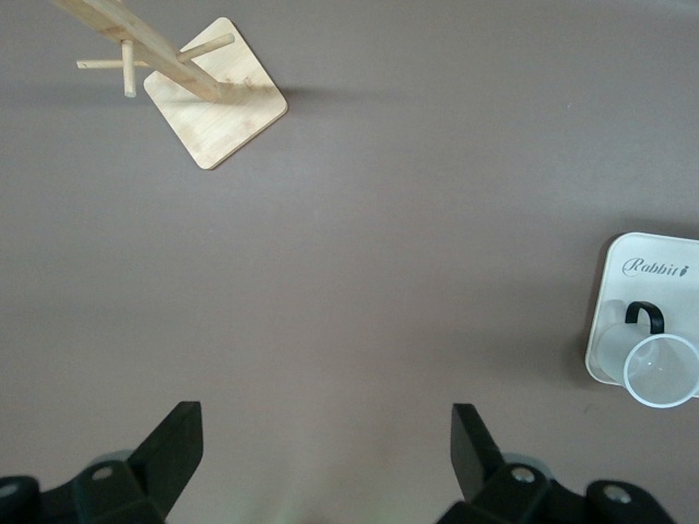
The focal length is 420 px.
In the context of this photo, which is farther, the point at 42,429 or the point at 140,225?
the point at 42,429

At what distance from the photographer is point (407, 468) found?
2.171 ft

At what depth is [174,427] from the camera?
0.429 ft

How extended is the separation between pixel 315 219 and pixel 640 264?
1.544ft

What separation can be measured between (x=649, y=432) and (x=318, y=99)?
69.3 centimetres

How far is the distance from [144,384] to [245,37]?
1.831 feet

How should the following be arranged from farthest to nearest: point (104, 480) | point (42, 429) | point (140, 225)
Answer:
point (42, 429), point (140, 225), point (104, 480)

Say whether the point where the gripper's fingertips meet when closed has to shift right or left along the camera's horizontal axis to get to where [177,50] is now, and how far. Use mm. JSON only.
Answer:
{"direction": "left", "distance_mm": 186}

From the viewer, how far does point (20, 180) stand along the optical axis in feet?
2.159

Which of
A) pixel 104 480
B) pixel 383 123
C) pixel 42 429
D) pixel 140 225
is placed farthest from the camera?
pixel 42 429

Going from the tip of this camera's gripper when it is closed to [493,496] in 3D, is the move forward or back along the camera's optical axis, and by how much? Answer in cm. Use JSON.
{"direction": "back", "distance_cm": 6.7}

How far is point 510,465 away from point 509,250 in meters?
0.542

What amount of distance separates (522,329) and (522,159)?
0.245 meters

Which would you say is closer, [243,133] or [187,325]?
[243,133]

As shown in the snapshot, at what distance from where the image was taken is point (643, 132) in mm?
579

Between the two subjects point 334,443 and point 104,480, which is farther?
point 334,443

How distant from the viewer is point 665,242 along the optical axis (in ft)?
1.936

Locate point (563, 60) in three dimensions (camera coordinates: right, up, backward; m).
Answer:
(0.289, 0.284, -0.577)

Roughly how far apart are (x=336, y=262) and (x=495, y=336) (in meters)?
0.260

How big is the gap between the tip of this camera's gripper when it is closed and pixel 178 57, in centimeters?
46.2

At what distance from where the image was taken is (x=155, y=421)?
27.06 inches

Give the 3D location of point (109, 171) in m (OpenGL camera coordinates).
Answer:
(-0.374, 0.146, -0.645)

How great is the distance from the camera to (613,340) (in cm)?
57.5

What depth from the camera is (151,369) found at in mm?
677

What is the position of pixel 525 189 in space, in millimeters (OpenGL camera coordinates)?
(246, 110, -600)

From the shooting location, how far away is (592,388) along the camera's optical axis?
2.048 feet

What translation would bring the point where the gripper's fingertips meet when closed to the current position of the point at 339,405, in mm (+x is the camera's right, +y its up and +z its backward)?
(-11, -154, -494)
